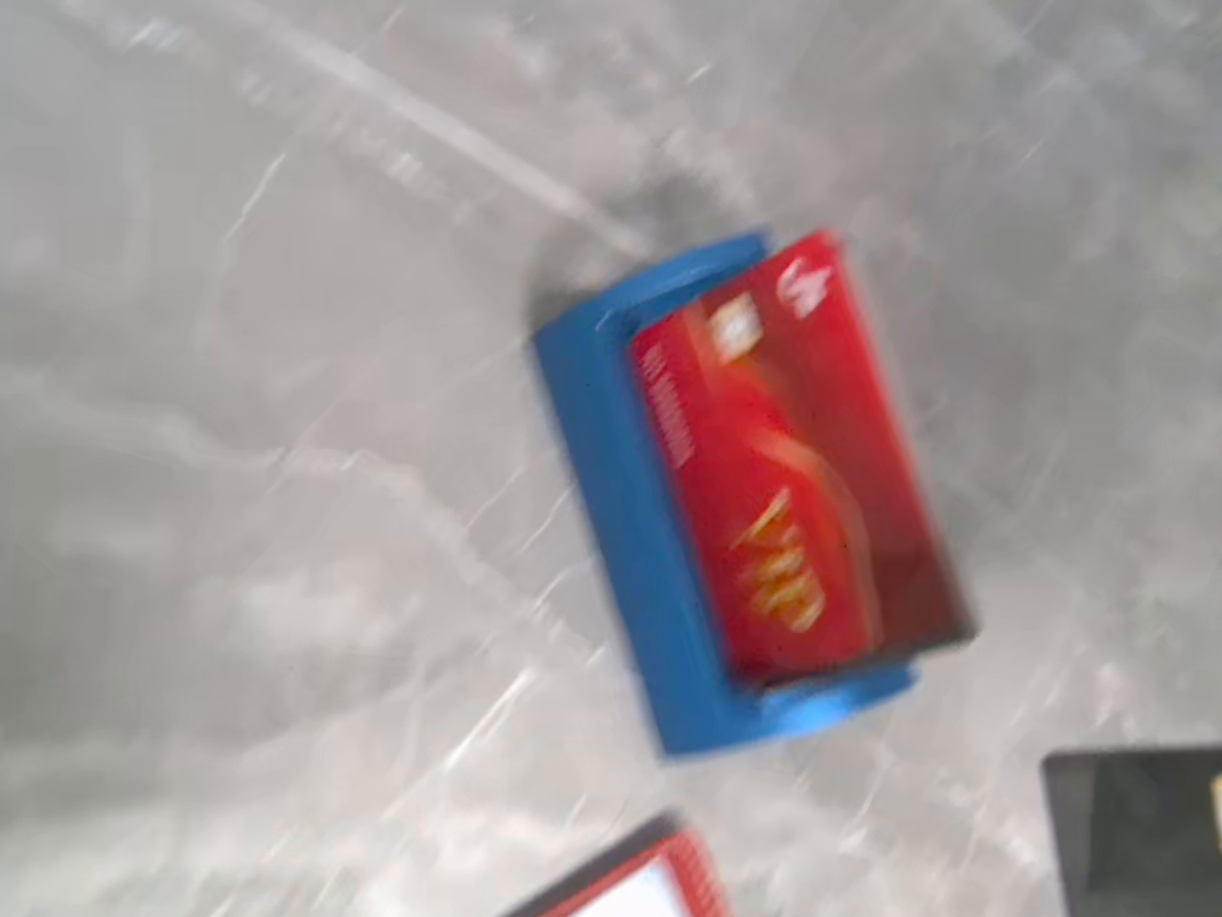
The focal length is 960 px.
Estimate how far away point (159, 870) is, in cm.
18.1
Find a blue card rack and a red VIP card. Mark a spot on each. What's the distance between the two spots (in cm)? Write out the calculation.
Blue card rack: pixel (712, 713), depth: about 22.3 cm
Red VIP card: pixel (826, 570), depth: about 21.4 cm
Difference in the image plane: about 3.9 cm
Depth difference = 22.3 - 21.4 = 0.9 cm
Straight-line distance = sqrt(difference in the image plane^2 + depth difference^2) = sqrt(3.9^2 + 0.9^2) = 4.0 cm
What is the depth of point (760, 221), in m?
0.287
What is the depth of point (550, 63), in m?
0.260
